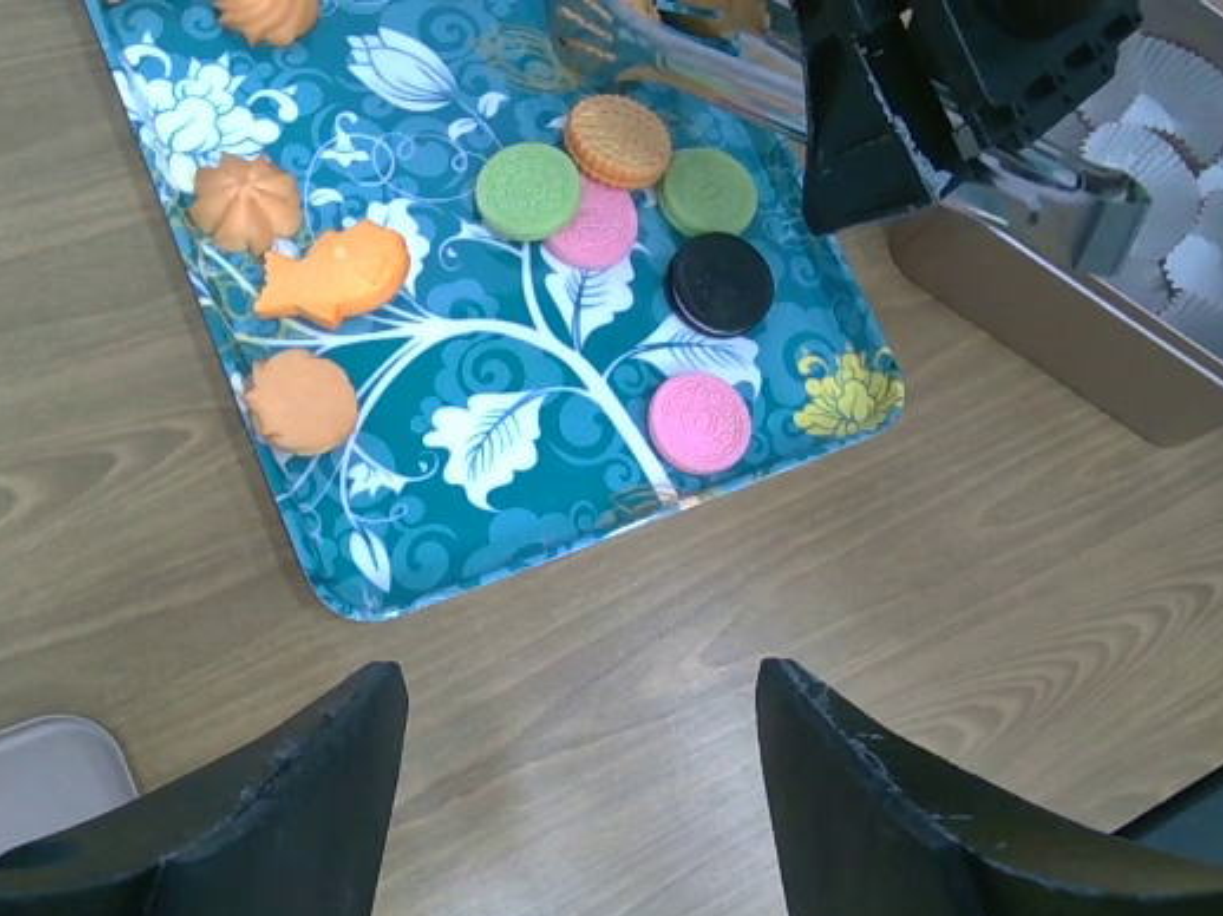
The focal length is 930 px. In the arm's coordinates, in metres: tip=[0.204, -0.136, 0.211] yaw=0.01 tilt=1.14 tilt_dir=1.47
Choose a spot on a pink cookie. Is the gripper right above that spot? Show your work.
Pink cookie: pixel (700, 414)
Going straight down, the gripper lands at: (469, 752)
Gap right in the image ≈ 0.091 m
Gap up in the image ≈ 0.137 m
Image right, in the arm's axes = (cos(yaw), sin(yaw)) = (cos(0.01), sin(0.01)) = (1.000, 0.010)
Image up, in the arm's axes = (-sin(yaw), cos(yaw)) = (-0.010, 1.000)
Move = gap right × image right + gap up × image up = 0.091 × (1.000, 0.010) + 0.137 × (-0.010, 1.000) = (0.090, 0.138) m
Target = tip + move = (0.204, -0.136) + (0.090, 0.138) = (0.294, 0.002) m
Length of the move = √(0.090² + 0.138²) = 0.165 m
Lined up (within 0.02 m)? 0.165 ≥ 0.02, so no
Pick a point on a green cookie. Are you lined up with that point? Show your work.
Green cookie: pixel (530, 182)
Going straight down, the gripper lands at: (469, 752)
Gap right in the image ≈ 0.018 m
Gap up in the image ≈ 0.230 m
Image right, in the arm's axes = (cos(yaw), sin(yaw)) = (cos(0.01), sin(0.01)) = (1.000, 0.010)
Image up, in the arm's axes = (-sin(yaw), cos(yaw)) = (-0.010, 1.000)
Move = gap right × image right + gap up × image up = 0.018 × (1.000, 0.010) + 0.230 × (-0.010, 1.000) = (0.016, 0.230) m
Target = tip + move = (0.204, -0.136) + (0.016, 0.230) = (0.220, 0.094) m
Length of the move = √(0.016² + 0.230²) = 0.231 m
Lined up (within 0.02 m)? 0.231 ≥ 0.02, so no
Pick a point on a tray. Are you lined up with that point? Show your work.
Tray: pixel (499, 454)
Going straight down, the gripper lands at: (469, 752)
Gap right in the image ≈ 0.009 m
Gap up in the image ≈ 0.115 m
Image right, in the arm's axes = (cos(yaw), sin(yaw)) = (cos(0.01), sin(0.01)) = (1.000, 0.010)
Image up, in the arm's axes = (-sin(yaw), cos(yaw)) = (-0.010, 1.000)
Move = gap right × image right + gap up × image up = 0.009 × (1.000, 0.010) + 0.115 × (-0.010, 1.000) = (0.008, 0.115) m
Target = tip + move = (0.204, -0.136) + (0.008, 0.115) = (0.212, -0.021) m
Length of the move = √(0.008² + 0.115²) = 0.115 m
Lined up (within 0.02 m)? 0.115 ≥ 0.02, so no
